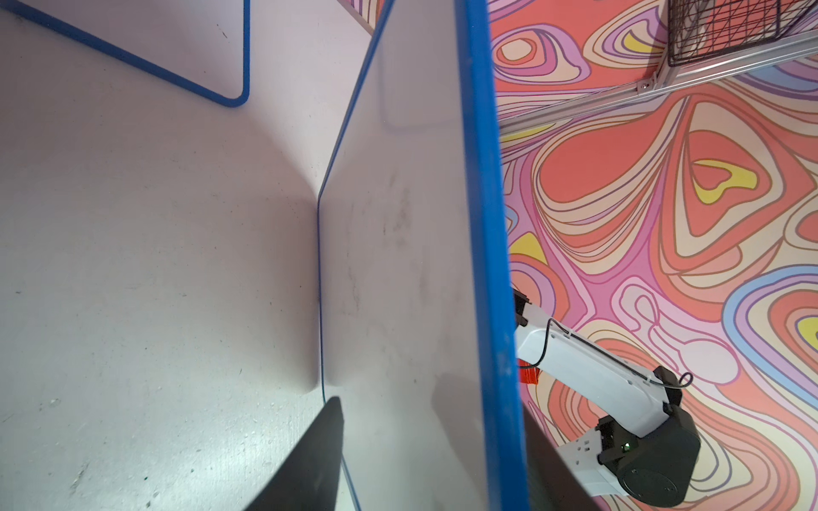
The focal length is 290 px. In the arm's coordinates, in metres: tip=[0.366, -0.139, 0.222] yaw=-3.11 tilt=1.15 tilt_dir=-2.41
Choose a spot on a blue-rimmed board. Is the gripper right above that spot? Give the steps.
Blue-rimmed board: at (185, 39)
Going straight down, the gripper lands at: (154, 356)
Gap right in the picture ≈ -0.008 m, after correcting for the viewing angle (in raw pixels, the point is right of the landing spot)
Gap up in the picture ≈ 0.226 m
Picture right, in the arm's axes = (cos(yaw), sin(yaw)) = (cos(-3.11), sin(-3.11)) = (-1.000, -0.032)
Picture up, in the arm's axes = (-sin(yaw), cos(yaw)) = (0.032, -1.000)
Move = gap right * picture right + gap up * picture up = -0.008 * (-1.000, -0.032) + 0.226 * (0.032, -1.000) = (0.015, -0.226) m
Goal = tip + move = (0.366, -0.139) + (0.015, -0.226) = (0.381, -0.365) m
Distance to move = sqrt(0.015^2 + (-0.226)^2) = 0.226 m
Lined up (within 0.02 m)? 0.226 >= 0.02, so no
